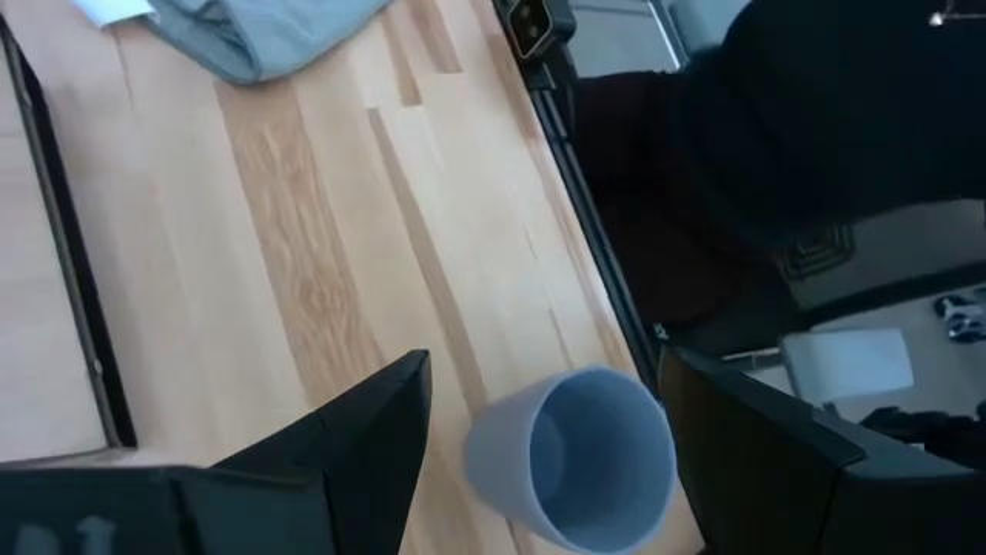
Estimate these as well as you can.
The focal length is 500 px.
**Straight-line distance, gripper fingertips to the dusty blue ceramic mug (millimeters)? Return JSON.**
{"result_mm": 238}

